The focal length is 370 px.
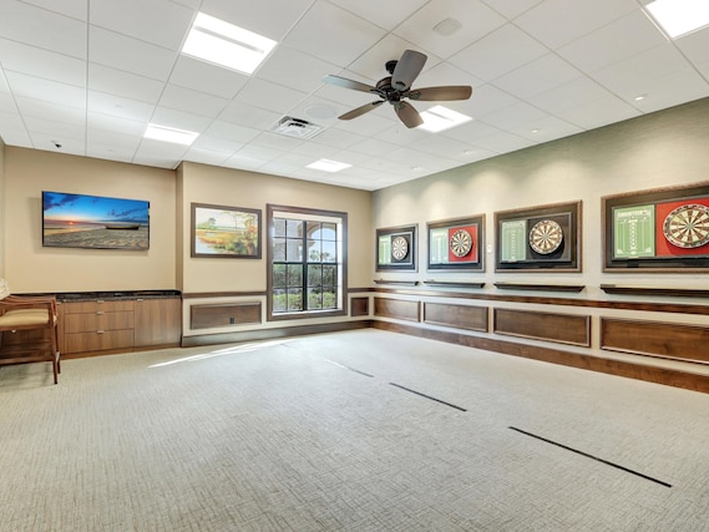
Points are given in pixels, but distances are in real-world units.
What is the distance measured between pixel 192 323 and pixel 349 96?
4705 millimetres

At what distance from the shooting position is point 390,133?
17.0 ft

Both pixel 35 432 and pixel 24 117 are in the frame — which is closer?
pixel 35 432

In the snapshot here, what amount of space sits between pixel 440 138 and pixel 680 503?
15.1 ft

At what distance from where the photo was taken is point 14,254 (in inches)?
230

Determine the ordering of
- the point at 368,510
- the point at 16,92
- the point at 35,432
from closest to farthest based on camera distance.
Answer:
the point at 368,510 → the point at 35,432 → the point at 16,92

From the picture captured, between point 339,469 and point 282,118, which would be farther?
point 282,118

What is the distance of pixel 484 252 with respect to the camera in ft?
20.9

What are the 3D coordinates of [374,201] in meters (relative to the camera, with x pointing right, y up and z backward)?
(0.48, 1.55, -8.90)

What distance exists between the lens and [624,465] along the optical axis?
253cm

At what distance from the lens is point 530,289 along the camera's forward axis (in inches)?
224

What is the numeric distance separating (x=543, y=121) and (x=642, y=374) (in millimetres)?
3381

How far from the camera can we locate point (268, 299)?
7423 mm

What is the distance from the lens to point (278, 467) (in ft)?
8.38

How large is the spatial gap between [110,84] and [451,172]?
211 inches

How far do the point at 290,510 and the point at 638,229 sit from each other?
4.97 metres

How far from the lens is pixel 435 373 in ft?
15.8

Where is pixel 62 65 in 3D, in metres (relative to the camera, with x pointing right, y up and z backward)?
(-2.75, 1.89, -3.57)

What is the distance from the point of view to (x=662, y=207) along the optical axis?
4375mm

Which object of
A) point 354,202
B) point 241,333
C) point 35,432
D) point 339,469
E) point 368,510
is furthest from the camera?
point 354,202

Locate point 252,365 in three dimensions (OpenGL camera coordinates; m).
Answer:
(-1.42, -1.39, -5.23)

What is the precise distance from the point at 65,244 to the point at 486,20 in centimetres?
676

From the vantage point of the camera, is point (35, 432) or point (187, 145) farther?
point (187, 145)
